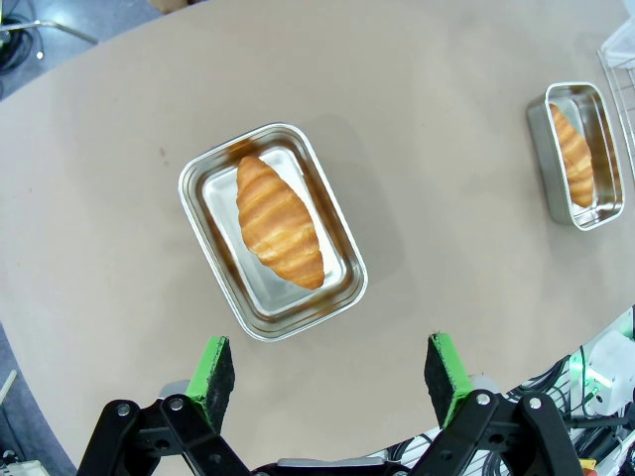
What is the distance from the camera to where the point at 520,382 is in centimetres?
42.3

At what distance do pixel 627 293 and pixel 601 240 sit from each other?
0.130 meters

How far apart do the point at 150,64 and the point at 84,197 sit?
0.551ft

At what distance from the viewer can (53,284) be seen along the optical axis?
1.148 ft

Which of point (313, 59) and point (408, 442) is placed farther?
point (408, 442)

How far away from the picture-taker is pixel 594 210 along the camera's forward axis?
1.310 ft

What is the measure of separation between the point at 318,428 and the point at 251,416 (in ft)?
0.273

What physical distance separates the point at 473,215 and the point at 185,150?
0.332m

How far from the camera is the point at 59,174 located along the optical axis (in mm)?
341

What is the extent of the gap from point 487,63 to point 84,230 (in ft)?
1.723

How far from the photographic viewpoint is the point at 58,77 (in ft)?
1.079

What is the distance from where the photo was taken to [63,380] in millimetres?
359

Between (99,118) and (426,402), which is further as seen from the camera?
(426,402)

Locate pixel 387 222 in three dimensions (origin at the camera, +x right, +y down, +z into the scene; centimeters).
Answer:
(7.6, -2.2, 38.3)

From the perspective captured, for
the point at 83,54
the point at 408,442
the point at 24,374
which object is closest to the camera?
the point at 83,54

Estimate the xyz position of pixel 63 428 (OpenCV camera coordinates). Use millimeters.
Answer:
(-353, 259, 363)

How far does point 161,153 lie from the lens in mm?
353

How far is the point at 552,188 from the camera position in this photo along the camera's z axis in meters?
0.384

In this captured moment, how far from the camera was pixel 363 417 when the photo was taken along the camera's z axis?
1.318ft

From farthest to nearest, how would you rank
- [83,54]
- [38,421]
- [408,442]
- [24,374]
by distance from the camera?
1. [38,421]
2. [408,442]
3. [24,374]
4. [83,54]

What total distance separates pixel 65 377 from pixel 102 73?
1.241 feet

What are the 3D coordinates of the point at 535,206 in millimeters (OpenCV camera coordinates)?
(280, -47, 402)
